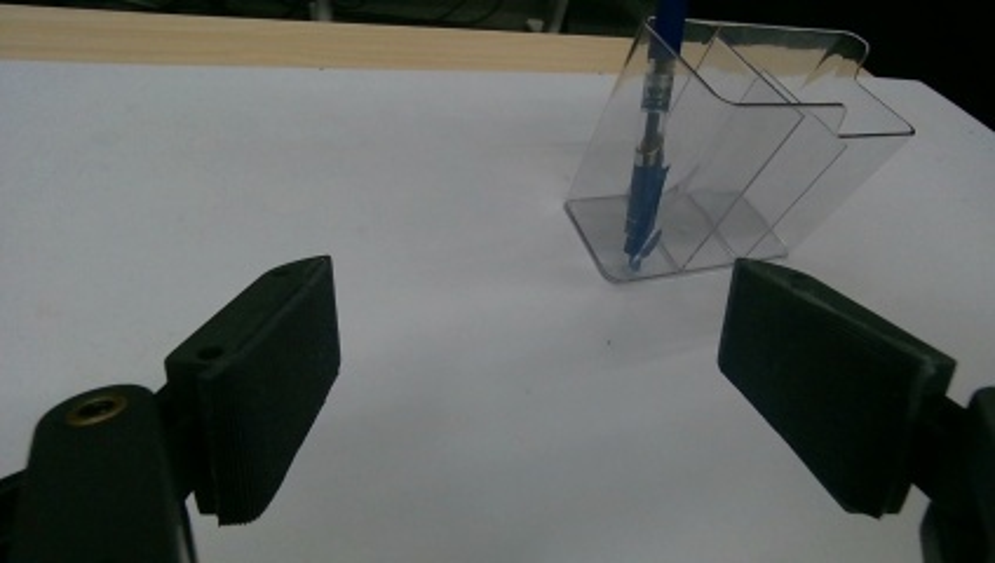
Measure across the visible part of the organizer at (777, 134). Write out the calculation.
Actual size: about 13.6 cm
Opposite edges: (587, 148), (887, 158)
Apparent size = sqrt((887 - 587)^2 + (158 - 148)^2) = 300 px
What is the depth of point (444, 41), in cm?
40.1
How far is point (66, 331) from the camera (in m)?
0.177
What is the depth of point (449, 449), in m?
0.181
